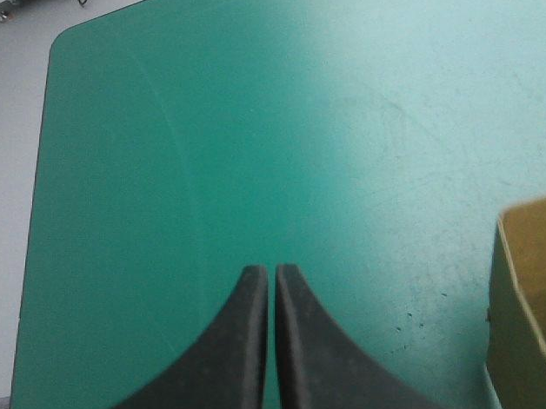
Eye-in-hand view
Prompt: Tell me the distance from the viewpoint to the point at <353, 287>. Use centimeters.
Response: The depth of the point at <353, 287> is 35cm.

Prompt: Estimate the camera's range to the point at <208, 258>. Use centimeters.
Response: The estimated depth of the point at <208, 258> from the camera is 39cm.

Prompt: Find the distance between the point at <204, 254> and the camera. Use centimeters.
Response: The point at <204, 254> sits 39cm from the camera.

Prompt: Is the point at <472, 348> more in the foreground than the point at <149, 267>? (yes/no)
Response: Yes

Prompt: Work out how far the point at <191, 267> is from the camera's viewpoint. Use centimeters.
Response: Looking through the camera, the point at <191, 267> is about 39cm away.

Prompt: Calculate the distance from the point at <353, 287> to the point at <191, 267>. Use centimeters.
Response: The distance separating the point at <353, 287> and the point at <191, 267> is roughly 15cm.

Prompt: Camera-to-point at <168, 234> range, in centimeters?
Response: From where the picture was taken, the point at <168, 234> is about 41cm away.

